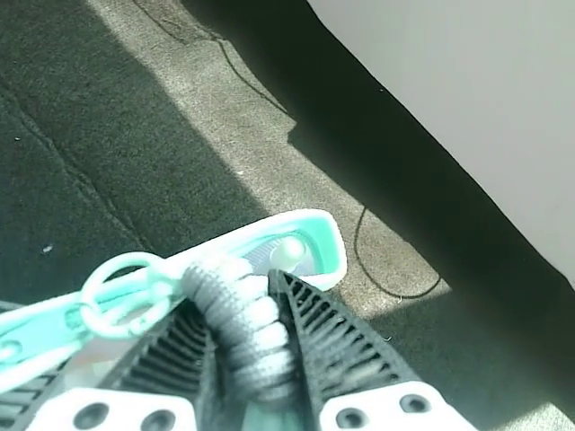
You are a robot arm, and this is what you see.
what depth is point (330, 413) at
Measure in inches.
3.0 in
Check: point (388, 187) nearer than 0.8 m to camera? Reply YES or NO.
YES
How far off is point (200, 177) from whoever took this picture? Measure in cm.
37.3 cm
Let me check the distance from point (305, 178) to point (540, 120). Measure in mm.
201 mm
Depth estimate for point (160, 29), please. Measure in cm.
41.2 cm
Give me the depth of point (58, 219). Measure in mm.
328 mm
